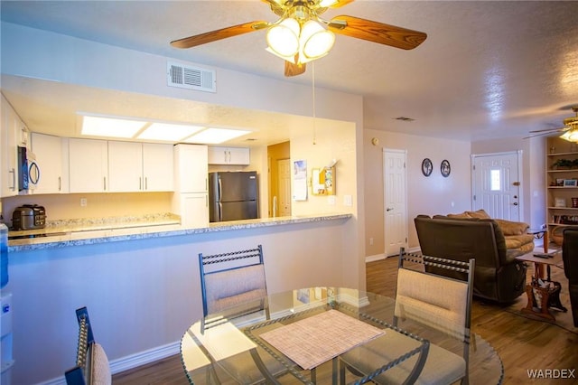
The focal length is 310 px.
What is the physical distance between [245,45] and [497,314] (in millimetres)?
3617

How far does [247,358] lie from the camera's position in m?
1.55

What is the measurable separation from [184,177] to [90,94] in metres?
2.32

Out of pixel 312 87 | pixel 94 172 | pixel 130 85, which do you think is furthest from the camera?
pixel 94 172

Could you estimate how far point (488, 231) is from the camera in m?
3.19

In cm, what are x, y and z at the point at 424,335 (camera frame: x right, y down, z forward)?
(73, 77, 166)

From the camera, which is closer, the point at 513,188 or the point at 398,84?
the point at 398,84

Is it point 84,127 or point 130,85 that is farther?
point 84,127

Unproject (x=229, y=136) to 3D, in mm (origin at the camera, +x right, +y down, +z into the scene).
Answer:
(-768, -733, 3982)

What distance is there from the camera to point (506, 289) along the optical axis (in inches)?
132

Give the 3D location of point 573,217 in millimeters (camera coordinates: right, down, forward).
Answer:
(5987, 524, 6469)

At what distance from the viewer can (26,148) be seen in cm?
297

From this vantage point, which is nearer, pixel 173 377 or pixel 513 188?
pixel 173 377

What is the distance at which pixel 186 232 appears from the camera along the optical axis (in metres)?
2.50

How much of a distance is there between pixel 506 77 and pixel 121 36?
3.37 metres

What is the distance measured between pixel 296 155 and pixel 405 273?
2.65 meters

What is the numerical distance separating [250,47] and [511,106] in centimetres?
383

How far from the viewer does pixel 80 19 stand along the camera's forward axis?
1.81 metres

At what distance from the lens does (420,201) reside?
253 inches

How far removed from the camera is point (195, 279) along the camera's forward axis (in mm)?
2633

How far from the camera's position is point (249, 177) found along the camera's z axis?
519 centimetres

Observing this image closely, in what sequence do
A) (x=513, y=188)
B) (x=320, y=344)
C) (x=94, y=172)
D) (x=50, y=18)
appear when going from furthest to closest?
(x=513, y=188) → (x=94, y=172) → (x=50, y=18) → (x=320, y=344)

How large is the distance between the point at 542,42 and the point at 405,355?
94.9 inches
